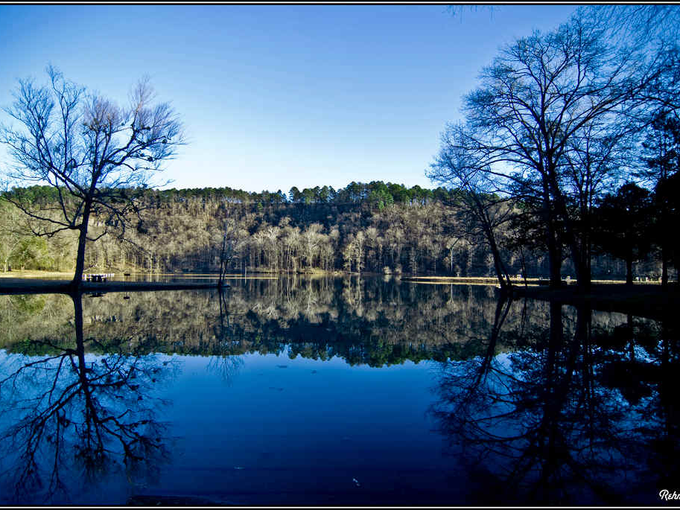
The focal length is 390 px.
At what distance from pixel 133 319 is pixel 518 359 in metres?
12.2

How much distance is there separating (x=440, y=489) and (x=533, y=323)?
11.3m

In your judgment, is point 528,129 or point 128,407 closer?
point 128,407

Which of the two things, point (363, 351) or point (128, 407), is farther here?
point (363, 351)

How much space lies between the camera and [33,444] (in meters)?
3.99

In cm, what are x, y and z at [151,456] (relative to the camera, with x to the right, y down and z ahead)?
(-181, 194, 374)

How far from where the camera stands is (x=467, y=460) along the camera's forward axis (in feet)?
12.3

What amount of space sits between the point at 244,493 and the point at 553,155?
78.1ft

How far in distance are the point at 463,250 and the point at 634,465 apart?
75065 mm

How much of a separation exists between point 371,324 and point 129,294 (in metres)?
17.3

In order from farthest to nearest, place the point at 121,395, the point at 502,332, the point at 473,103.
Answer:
1. the point at 473,103
2. the point at 502,332
3. the point at 121,395

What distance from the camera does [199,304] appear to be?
18810mm

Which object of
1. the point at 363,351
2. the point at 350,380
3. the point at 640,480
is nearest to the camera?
the point at 640,480

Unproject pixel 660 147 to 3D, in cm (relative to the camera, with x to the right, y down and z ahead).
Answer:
(1671, -563, 2068)

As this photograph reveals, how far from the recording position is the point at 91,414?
4.87 metres

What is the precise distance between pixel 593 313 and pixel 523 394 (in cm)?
1270

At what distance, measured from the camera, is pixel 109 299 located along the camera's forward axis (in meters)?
20.1

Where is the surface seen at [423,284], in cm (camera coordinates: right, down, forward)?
(955, 334, 4498)

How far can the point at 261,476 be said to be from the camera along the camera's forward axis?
3.38 meters

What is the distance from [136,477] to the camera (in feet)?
11.1

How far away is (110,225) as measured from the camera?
75.0 ft

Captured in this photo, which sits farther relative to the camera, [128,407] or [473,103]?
[473,103]

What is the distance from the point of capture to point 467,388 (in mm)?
6063
